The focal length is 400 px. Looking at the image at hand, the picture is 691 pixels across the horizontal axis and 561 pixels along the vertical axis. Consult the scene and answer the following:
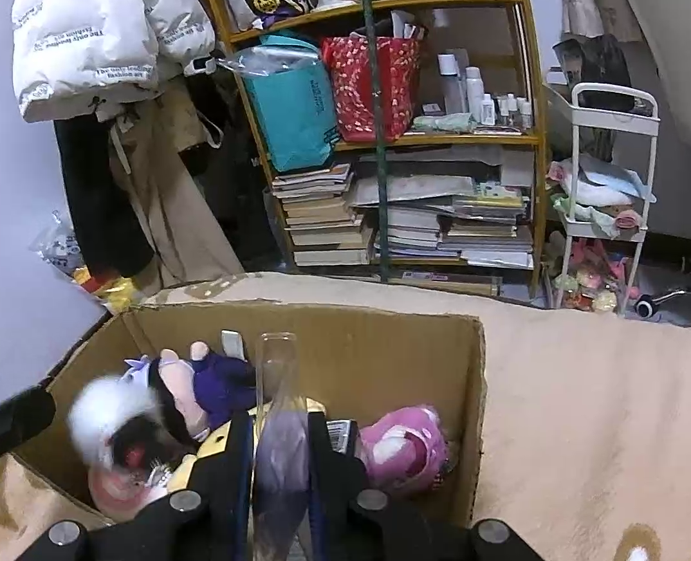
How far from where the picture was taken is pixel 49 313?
36.91 inches

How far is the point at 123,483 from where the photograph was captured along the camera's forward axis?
0.174 m

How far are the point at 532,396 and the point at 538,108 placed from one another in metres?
0.713

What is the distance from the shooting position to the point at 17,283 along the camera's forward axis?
83.3 centimetres

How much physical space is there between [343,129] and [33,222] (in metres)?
0.884

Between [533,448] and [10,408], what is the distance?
29.9cm

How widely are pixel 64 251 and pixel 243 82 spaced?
64.1 centimetres

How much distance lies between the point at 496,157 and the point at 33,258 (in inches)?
49.78

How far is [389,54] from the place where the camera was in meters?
0.747

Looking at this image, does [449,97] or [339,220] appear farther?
[339,220]

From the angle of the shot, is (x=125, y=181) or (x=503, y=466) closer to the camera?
(x=503, y=466)

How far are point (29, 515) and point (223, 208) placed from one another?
36.55 inches

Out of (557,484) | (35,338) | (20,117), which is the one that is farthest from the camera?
(35,338)

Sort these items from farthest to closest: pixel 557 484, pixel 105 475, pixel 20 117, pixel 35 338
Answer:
pixel 35 338 → pixel 20 117 → pixel 557 484 → pixel 105 475

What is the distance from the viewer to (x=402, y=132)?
2.822 feet

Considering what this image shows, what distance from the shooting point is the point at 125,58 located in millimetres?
560

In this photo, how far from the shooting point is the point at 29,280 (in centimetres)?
86.8

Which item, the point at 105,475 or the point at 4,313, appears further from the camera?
the point at 4,313

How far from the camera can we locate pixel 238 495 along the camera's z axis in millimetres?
76

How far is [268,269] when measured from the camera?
1.151 m

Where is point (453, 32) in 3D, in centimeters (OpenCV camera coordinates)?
(32.1, -67.2, 90.2)

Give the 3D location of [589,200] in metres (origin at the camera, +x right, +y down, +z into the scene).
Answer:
(0.499, -0.171, 0.686)

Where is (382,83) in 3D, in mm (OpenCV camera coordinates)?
(93, -423, 780)
